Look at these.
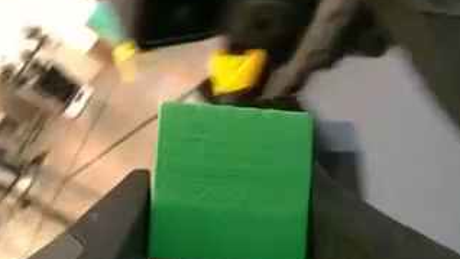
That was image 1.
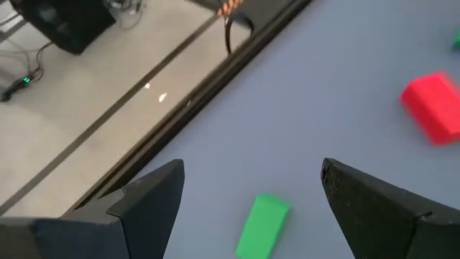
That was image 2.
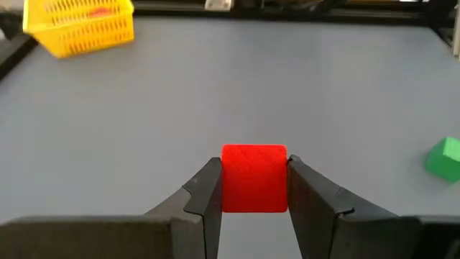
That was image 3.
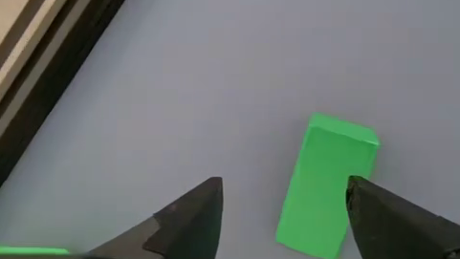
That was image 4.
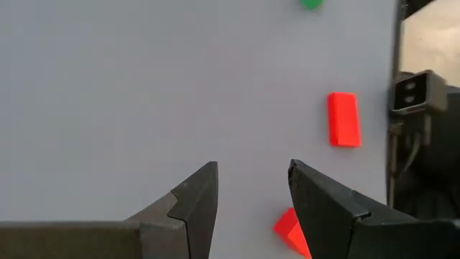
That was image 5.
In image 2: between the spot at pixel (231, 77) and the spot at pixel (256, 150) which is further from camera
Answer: The spot at pixel (231, 77)
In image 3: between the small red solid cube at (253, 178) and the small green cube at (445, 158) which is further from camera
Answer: The small green cube
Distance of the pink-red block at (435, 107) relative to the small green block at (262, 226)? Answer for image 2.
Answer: Around 19 cm
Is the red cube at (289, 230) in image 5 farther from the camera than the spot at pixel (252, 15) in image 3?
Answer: No
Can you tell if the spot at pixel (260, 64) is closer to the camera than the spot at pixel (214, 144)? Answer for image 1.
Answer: No
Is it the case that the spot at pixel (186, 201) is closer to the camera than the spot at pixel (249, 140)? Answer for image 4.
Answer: Yes
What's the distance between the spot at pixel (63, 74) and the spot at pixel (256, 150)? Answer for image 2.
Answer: Around 216 cm
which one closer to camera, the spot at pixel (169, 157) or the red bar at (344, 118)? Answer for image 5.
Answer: The spot at pixel (169, 157)
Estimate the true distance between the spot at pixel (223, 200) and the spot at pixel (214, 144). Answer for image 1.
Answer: Around 1 cm
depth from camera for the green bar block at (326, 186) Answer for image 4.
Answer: Around 13 cm
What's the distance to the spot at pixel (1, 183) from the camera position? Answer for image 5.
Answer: Around 17 cm
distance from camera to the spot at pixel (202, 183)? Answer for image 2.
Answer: Around 25 cm
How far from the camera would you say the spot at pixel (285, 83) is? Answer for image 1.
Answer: Around 22 cm
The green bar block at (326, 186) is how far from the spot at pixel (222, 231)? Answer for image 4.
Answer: Around 5 cm
